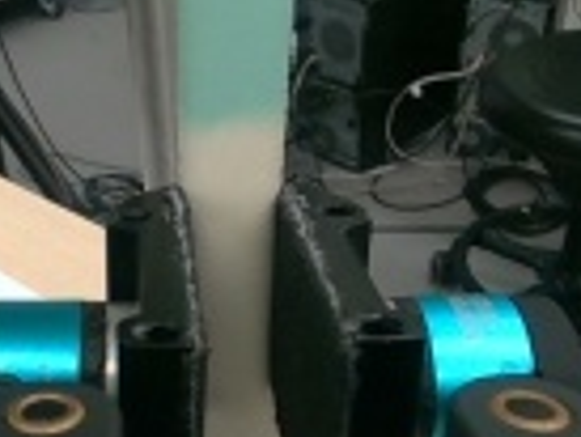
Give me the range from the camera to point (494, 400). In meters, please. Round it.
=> 0.07 m
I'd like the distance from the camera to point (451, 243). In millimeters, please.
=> 1593 mm
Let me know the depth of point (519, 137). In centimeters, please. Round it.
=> 117 cm
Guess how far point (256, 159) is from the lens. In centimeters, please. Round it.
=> 11 cm
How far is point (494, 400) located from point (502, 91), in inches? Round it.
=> 45 in
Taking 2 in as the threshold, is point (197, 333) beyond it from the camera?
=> Yes
